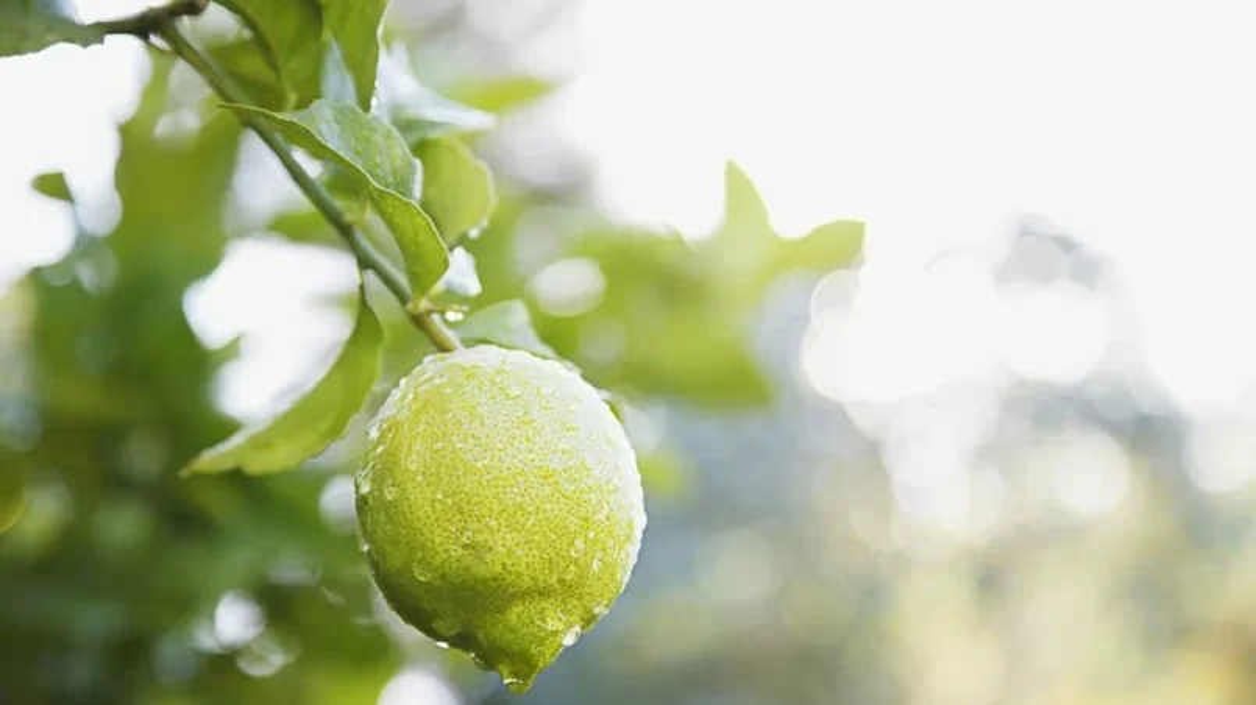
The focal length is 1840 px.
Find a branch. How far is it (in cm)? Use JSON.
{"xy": [314, 194], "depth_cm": 40.2}
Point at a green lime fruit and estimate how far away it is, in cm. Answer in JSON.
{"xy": [498, 507], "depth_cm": 36.5}
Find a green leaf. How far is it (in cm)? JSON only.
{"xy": [372, 175], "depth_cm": 37.1}
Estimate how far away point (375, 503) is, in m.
0.375
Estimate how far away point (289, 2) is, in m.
0.414
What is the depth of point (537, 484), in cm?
36.7
